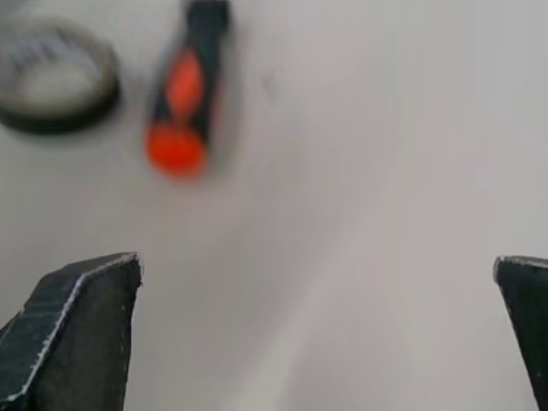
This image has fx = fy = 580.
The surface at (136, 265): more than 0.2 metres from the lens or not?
No
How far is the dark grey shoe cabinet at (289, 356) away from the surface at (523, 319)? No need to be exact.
The camera can't see the dark grey shoe cabinet from here.
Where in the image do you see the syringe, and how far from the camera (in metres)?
I'd need a view that shows the syringe, and this one doesn't.
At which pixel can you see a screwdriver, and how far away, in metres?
(194, 85), 0.23 metres
